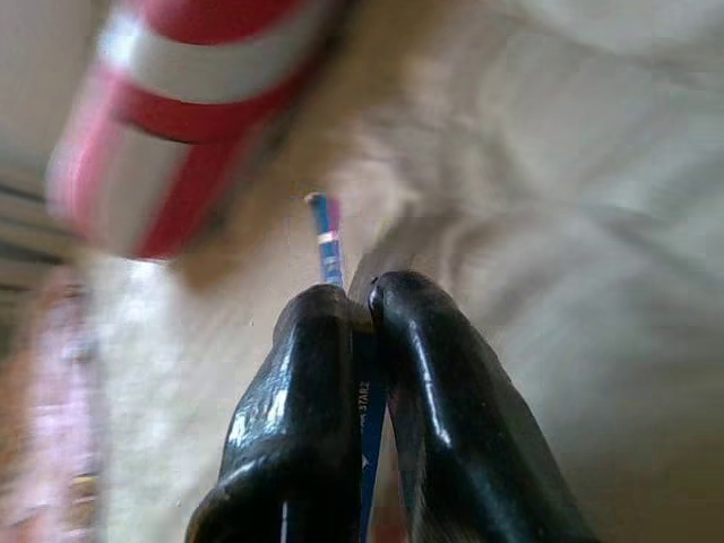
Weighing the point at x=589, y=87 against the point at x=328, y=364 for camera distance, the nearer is the point at x=328, y=364.
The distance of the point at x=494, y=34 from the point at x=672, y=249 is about 0.240 meters.
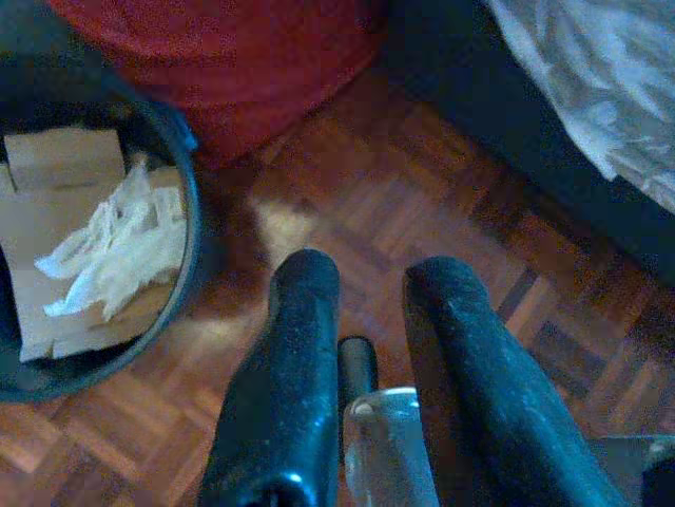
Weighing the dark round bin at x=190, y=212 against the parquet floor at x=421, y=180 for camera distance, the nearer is the dark round bin.
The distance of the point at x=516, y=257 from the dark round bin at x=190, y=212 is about 0.492 meters.
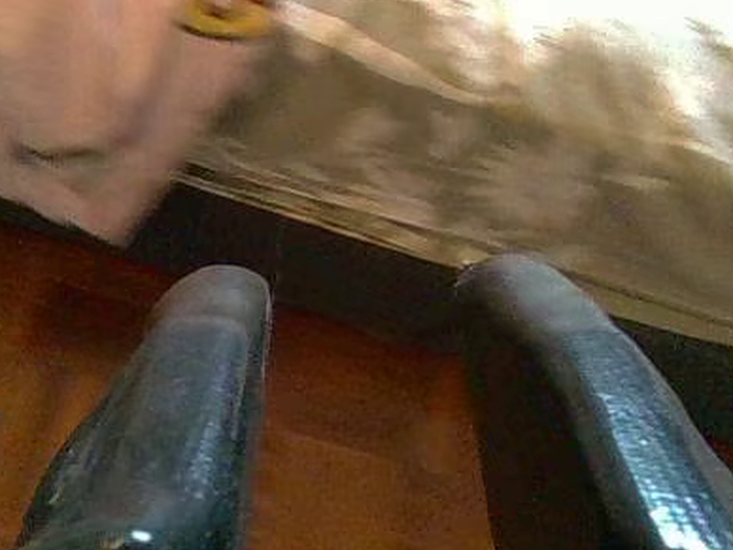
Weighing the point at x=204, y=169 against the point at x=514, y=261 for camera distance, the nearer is the point at x=514, y=261.
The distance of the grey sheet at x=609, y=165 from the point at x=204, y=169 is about 0.259 meters.
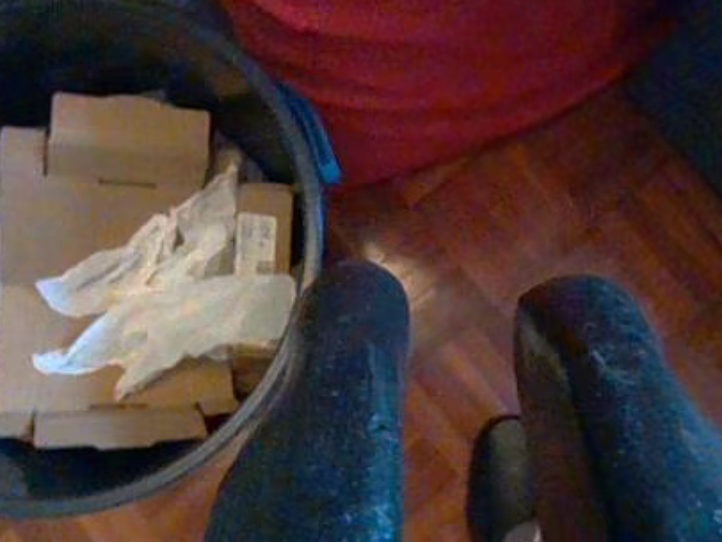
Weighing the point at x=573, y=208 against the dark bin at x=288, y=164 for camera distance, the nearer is the dark bin at x=288, y=164.
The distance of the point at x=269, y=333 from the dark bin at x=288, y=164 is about 0.119 meters.
